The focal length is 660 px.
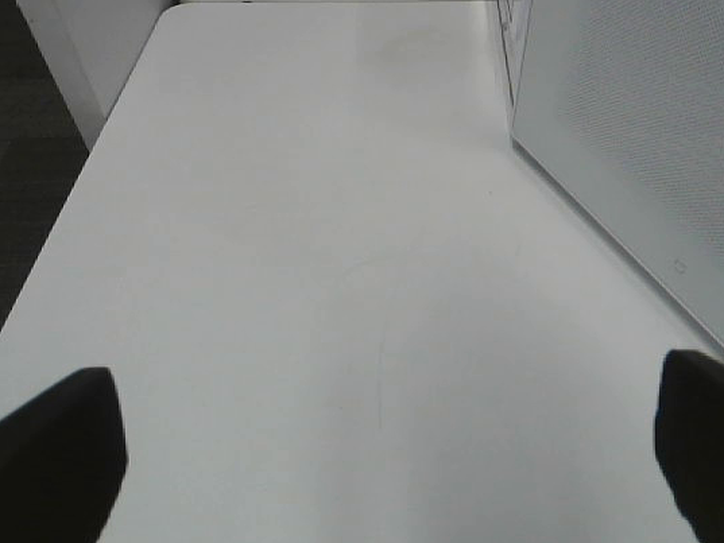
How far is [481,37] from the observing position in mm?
640

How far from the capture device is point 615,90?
0.398 metres

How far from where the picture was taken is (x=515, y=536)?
345mm

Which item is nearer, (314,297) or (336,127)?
(314,297)

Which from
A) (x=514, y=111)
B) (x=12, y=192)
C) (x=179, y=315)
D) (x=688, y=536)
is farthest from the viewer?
(x=12, y=192)

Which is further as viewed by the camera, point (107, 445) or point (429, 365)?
point (429, 365)

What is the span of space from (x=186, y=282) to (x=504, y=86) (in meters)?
0.329

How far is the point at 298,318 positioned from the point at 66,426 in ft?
1.094

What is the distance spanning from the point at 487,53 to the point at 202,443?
17.31 inches

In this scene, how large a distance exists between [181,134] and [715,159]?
408 mm

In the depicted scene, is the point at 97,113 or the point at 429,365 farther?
the point at 97,113

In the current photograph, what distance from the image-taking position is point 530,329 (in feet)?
1.390

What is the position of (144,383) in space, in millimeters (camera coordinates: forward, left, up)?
(413, 130, -67)

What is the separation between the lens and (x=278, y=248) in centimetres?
47.7

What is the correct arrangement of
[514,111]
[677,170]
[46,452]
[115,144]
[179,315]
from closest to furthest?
[46,452] → [677,170] → [179,315] → [514,111] → [115,144]

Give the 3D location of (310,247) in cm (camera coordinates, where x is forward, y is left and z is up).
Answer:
(47.7, 3.7, 1.7)

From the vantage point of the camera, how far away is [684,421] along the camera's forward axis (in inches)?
4.38

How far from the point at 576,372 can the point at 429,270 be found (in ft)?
0.383

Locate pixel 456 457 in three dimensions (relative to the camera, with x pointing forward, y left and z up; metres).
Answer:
(0.373, -0.052, -0.102)

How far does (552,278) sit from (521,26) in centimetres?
19.6

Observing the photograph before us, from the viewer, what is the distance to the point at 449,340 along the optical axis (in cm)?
42.1

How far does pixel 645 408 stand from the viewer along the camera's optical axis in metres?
0.386

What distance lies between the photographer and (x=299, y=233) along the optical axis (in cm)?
48.6
